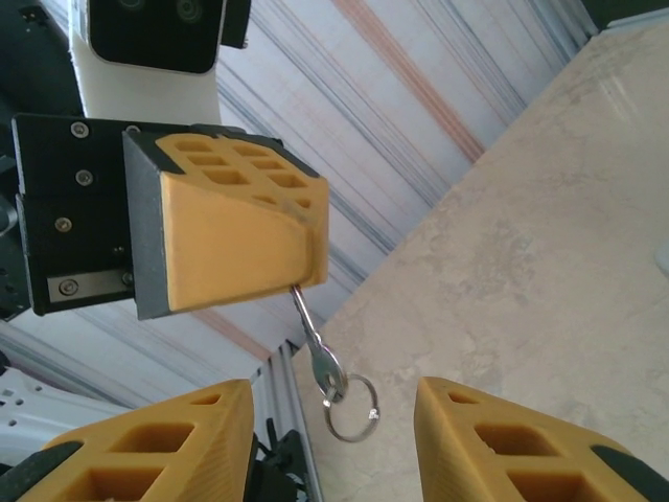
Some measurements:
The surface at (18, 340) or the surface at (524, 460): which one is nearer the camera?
surface at (524, 460)

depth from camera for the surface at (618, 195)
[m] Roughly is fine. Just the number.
0.41

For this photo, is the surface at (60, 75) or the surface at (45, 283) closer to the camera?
surface at (45, 283)

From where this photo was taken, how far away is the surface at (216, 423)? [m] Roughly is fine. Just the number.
0.07

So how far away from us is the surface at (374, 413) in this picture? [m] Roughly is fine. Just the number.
0.46

